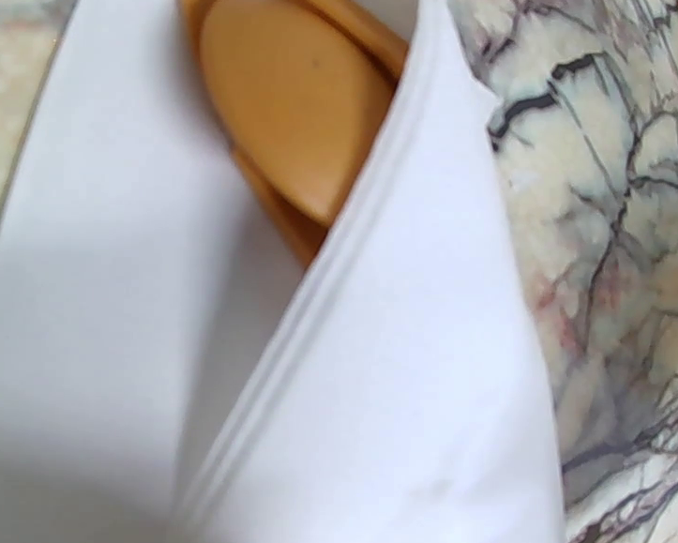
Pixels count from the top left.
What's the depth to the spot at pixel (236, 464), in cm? Close to 8.6 centimetres.
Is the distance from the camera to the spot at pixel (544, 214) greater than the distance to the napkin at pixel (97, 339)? Yes
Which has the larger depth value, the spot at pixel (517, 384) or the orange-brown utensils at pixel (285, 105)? The spot at pixel (517, 384), I'd say.
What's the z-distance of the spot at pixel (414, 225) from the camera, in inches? Close to 3.5 inches.
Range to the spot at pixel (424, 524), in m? It's roughly 0.101 metres from the lens.
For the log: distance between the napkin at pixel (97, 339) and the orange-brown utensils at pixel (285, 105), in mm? About 39 millimetres, straight-line.
